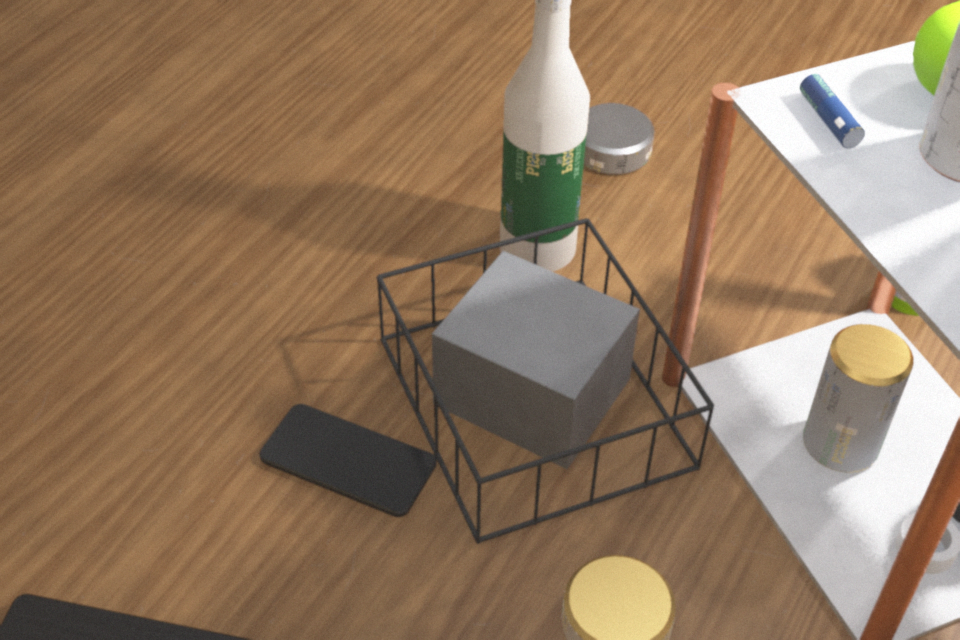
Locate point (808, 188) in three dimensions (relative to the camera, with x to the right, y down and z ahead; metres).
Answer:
(0.223, -0.089, 0.888)

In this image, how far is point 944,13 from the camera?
916 mm

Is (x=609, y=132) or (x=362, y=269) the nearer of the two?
(x=362, y=269)

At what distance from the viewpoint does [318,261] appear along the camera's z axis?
1.286m

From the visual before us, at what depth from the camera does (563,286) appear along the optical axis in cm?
113.4

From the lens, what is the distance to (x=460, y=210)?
1.339 meters

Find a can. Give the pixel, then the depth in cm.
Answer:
[857,397], 103.8 cm

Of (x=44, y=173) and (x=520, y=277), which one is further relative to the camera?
(x=44, y=173)

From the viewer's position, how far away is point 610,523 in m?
1.081

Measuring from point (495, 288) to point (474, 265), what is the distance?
0.157 meters

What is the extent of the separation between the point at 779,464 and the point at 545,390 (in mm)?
220

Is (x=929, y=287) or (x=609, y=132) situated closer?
(x=929, y=287)

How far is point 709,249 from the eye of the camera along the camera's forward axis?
1.061m

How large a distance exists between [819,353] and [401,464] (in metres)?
0.401

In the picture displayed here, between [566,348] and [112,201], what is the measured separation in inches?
21.14

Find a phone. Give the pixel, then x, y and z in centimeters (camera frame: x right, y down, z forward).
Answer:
(349, 459), at (-11.1, 11.8, 111.2)

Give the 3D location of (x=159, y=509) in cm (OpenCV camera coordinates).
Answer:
(-26.6, 15.7, 108.5)

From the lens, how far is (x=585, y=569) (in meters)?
1.010

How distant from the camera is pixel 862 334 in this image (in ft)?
3.459
